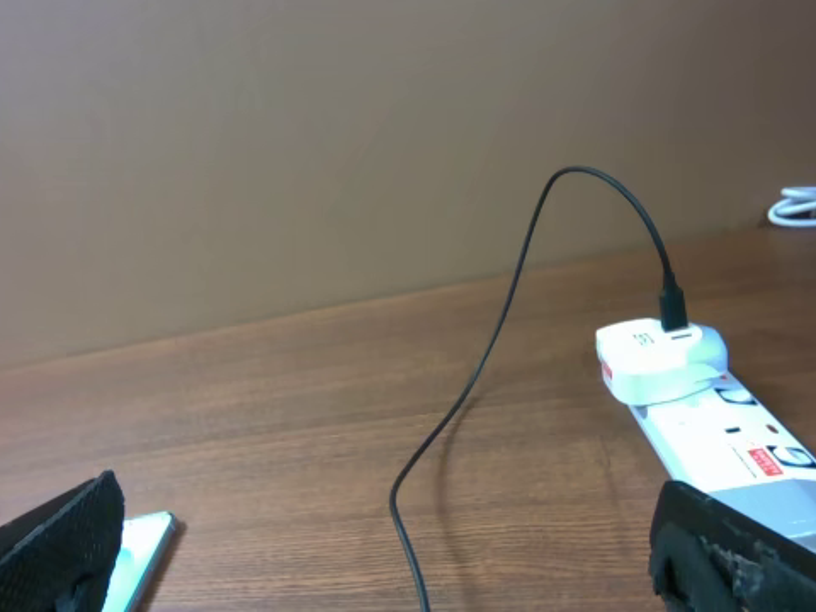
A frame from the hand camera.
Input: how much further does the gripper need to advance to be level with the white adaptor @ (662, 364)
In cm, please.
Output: 20.6
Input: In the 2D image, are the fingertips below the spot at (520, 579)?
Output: no
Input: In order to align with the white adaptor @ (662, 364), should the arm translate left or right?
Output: right
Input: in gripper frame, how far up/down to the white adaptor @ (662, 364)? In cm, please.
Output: down by 9.3
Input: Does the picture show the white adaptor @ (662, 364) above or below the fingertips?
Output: above
